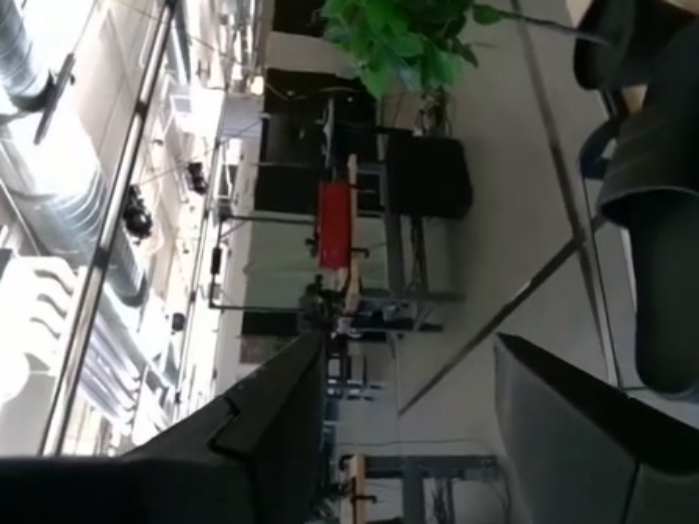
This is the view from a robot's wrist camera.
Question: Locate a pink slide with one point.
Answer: I can't spot any pink slide.

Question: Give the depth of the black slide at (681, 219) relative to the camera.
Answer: 1.2ft

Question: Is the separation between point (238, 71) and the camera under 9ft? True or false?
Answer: false

